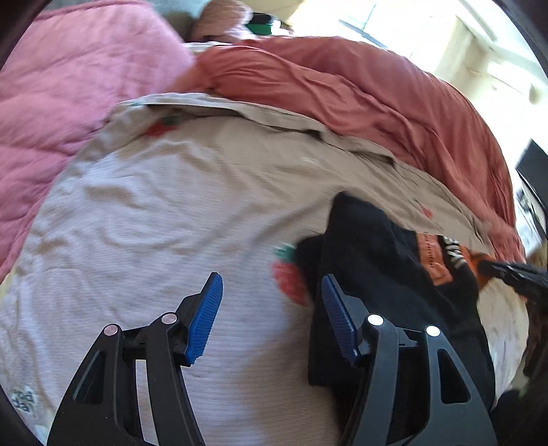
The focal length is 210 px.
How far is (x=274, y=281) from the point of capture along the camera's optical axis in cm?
19.6

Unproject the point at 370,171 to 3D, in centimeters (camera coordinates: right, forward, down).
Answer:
(22.3, 42.9, -12.3)

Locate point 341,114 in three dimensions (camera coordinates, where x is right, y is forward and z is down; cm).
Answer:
(16.6, 43.3, -26.6)

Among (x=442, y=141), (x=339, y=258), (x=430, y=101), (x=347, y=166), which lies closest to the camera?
(x=339, y=258)

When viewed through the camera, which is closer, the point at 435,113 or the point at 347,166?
the point at 347,166

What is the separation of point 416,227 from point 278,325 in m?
0.35

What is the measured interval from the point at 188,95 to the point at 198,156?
13.8 cm

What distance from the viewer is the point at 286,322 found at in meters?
0.17

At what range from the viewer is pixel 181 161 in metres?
0.25

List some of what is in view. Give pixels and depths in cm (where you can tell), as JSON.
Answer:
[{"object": "sheet", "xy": [171, 206], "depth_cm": 20.7}, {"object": "rumpled coral blanket", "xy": [360, 89], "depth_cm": 45.1}, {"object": "garment", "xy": [370, 257]}, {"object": "pink quilted pillow", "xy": [69, 96]}]

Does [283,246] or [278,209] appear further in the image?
[278,209]

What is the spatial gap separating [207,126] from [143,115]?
10.6cm

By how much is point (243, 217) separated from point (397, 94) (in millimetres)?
584

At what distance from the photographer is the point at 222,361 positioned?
0.430 ft

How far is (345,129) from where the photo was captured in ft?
1.46

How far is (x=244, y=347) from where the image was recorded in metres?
0.14

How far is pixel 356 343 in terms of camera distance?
0.06 meters

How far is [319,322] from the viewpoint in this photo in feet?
0.46
